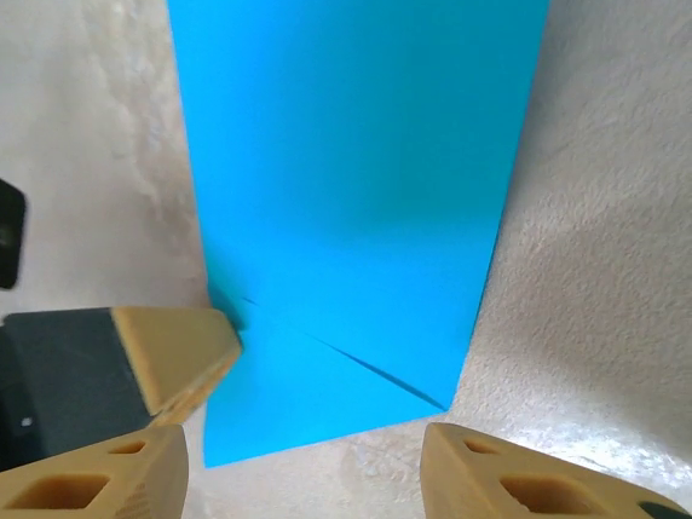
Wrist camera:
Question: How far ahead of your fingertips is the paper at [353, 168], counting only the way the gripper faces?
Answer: 2.1 inches

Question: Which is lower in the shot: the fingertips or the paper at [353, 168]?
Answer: the fingertips

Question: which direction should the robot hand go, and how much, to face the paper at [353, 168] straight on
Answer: right 0.5 inches, up 1.6 inches

